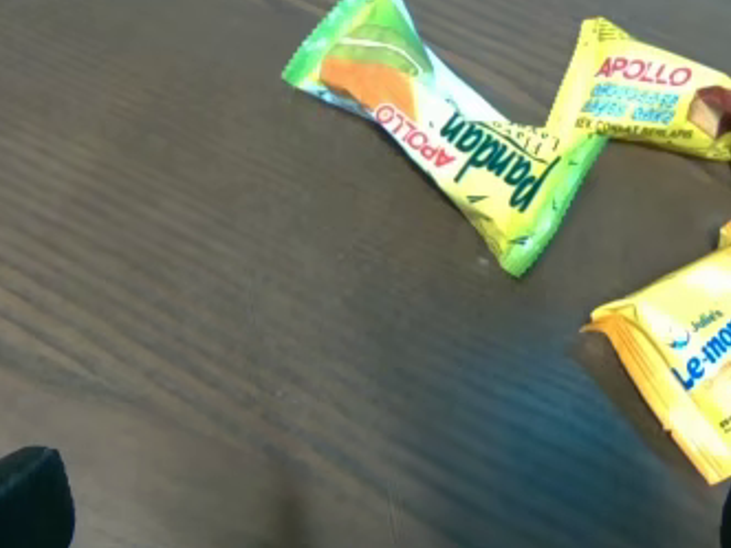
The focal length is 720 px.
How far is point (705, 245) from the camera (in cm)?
27.5
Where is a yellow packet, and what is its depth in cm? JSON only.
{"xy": [723, 337], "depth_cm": 21.8}
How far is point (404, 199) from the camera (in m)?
0.264
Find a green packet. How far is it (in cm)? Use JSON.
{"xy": [507, 168], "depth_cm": 24.0}
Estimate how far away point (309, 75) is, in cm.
28.1
